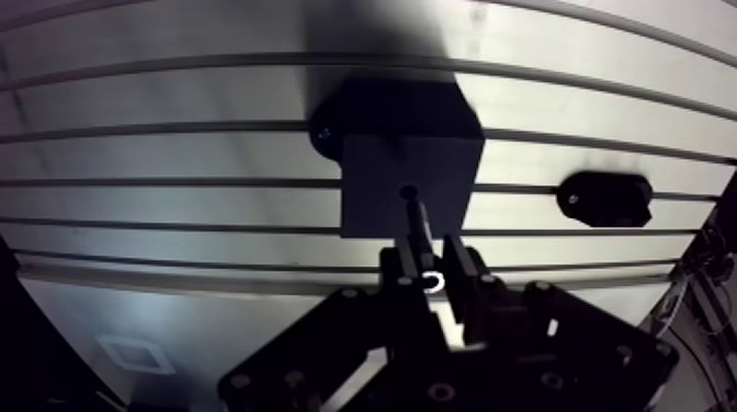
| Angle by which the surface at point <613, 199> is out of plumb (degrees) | 34 |
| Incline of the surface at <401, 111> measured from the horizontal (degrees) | 90 |
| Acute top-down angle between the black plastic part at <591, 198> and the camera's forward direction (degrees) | 88 |
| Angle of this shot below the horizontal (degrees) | 48 |
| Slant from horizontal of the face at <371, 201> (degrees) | 1 |
